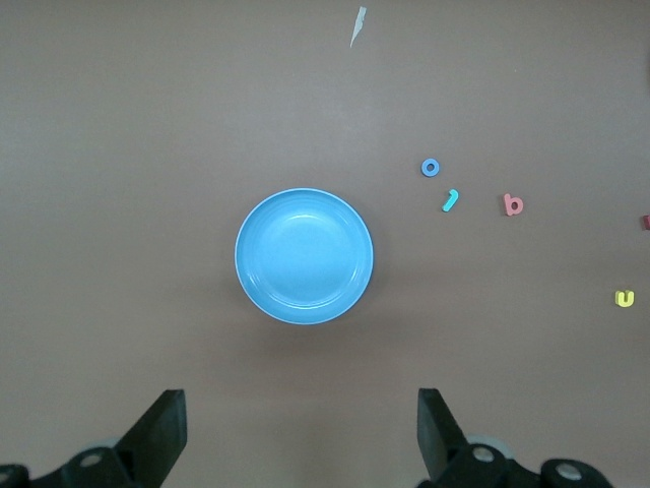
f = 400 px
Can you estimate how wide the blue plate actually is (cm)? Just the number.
19.7

